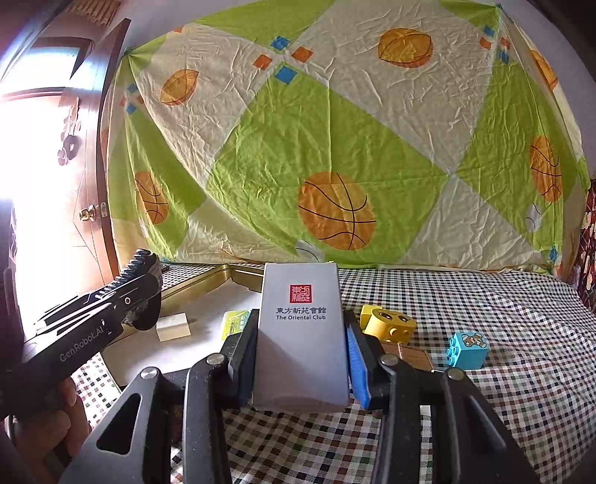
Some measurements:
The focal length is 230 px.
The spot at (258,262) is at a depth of 55.2 cm.
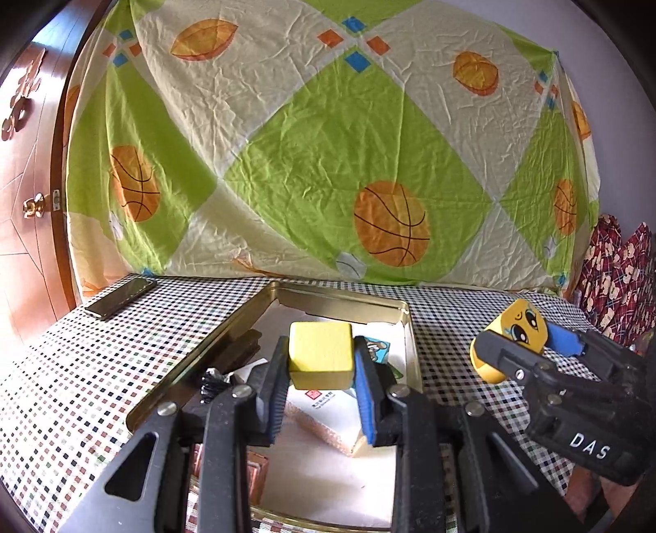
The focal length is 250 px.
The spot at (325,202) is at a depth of 41.1 cm.
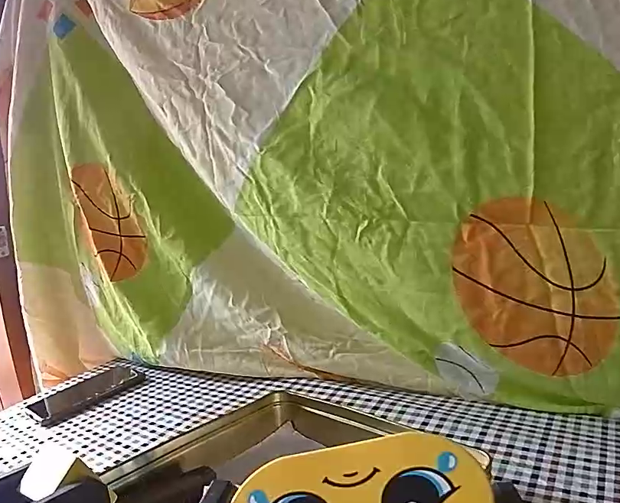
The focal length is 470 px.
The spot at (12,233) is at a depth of 64.2 cm.
